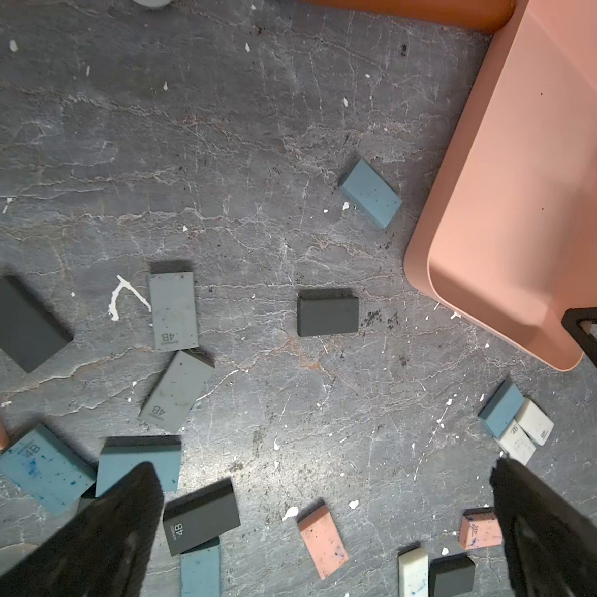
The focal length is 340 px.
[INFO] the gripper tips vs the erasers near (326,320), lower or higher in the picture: lower
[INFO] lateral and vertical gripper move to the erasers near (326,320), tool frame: 0.1 cm to the left, 3.6 cm down
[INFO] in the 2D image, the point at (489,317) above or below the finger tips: above
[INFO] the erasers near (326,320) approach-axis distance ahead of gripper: 14.3 cm
